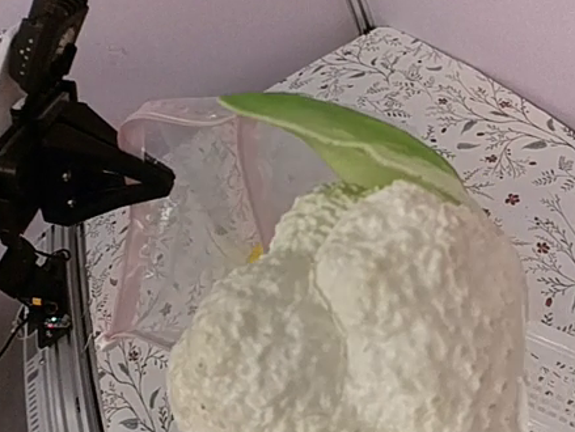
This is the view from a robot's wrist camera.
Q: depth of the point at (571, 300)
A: 0.361 meters
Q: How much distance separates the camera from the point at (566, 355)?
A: 0.332 meters
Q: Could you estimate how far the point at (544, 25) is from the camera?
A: 0.441 meters
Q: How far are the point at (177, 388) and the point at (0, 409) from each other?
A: 0.750 meters
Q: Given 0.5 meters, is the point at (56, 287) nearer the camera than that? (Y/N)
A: N
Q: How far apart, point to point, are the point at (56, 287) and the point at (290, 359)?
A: 0.743 meters
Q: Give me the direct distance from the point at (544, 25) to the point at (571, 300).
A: 0.325 meters
